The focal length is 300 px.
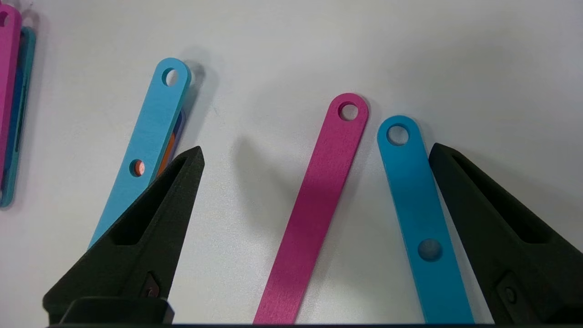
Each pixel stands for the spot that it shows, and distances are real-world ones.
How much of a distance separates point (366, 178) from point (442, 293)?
57 millimetres

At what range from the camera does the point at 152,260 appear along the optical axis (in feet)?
0.27

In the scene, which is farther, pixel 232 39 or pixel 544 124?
pixel 232 39

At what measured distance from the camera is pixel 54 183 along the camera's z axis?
7.10 inches

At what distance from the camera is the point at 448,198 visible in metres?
0.11

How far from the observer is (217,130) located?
15.6cm

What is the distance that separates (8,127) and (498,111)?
0.882 ft

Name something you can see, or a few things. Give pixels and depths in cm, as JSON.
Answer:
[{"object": "blue bar", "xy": [419, 214], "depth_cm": 12.6}, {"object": "pink bar", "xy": [314, 210], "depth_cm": 13.7}]

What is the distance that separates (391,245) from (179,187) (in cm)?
9.4

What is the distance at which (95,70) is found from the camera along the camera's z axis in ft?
0.58

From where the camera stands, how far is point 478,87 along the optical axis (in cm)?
12.9

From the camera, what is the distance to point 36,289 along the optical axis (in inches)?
7.07

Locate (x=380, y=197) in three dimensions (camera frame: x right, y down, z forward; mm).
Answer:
(40, 14, 136)

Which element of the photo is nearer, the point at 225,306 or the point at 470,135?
the point at 470,135

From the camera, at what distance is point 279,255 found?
0.14 metres

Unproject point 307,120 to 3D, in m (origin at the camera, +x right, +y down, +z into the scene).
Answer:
(0.007, -0.023, 0.146)

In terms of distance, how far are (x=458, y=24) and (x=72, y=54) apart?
0.22 metres

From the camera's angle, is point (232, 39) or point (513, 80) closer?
point (513, 80)
